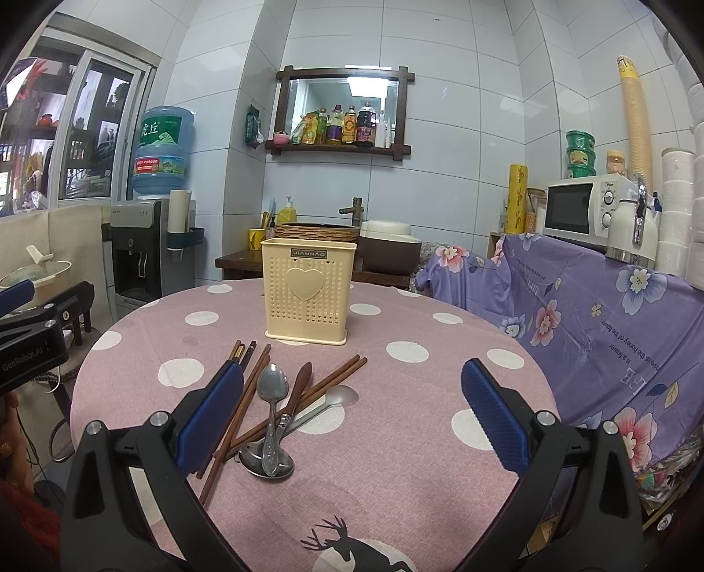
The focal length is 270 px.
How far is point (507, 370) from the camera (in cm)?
35.7
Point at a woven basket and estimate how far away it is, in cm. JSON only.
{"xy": [309, 231], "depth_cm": 100.2}
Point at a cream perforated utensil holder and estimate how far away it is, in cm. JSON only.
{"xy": [306, 275], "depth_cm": 39.3}
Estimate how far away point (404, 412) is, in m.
0.272
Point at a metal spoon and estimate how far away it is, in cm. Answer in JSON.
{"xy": [272, 384], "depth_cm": 28.7}
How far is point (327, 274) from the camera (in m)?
0.393
